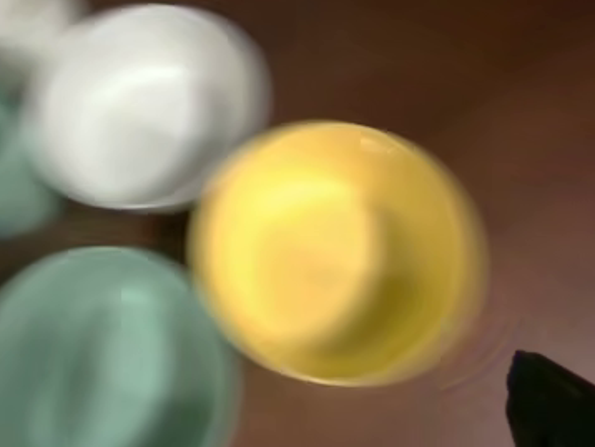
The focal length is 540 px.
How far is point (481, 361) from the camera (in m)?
0.258
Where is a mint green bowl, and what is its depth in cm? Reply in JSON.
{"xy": [103, 381], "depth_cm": 27.6}
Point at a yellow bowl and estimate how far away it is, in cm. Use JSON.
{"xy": [336, 248], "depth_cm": 28.6}
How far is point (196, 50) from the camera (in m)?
0.313
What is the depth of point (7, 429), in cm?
24.3
